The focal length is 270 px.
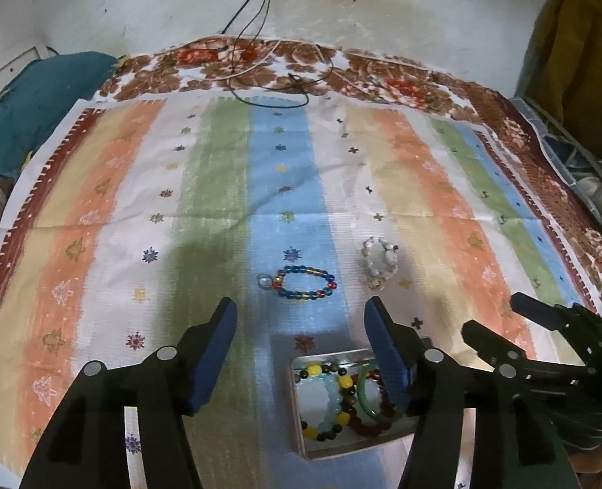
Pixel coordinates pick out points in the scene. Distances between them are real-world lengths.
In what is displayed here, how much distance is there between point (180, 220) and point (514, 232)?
63.9 cm

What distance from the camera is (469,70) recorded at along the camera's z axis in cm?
79.8

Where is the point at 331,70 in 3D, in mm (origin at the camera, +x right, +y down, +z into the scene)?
(94, -533, 696)

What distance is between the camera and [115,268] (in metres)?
0.283

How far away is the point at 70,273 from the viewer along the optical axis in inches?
10.32

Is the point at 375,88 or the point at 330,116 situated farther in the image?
the point at 375,88

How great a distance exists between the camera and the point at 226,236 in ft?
1.128

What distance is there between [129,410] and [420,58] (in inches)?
48.98

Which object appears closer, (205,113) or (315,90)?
(205,113)

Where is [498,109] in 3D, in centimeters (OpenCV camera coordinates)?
(81.4, -54.5, 77.4)

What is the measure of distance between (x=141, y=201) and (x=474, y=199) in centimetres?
63.0

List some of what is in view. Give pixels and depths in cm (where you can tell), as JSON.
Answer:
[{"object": "floral bedspread", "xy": [383, 80], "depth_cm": 71.7}, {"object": "yellow-and-dark bead bracelet", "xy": [341, 385]}, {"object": "striped cloth", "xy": [217, 193], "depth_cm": 38.5}, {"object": "green bangle", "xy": [364, 398]}, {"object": "teal pillow", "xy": [16, 110]}, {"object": "multicoloured bead bracelet", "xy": [304, 282]}]

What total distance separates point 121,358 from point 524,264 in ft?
2.188

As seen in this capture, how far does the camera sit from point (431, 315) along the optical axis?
0.311 m

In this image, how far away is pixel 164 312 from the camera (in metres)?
0.266

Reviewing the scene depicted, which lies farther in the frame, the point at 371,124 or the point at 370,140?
the point at 371,124

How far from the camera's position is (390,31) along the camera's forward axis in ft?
2.281

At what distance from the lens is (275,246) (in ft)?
1.140
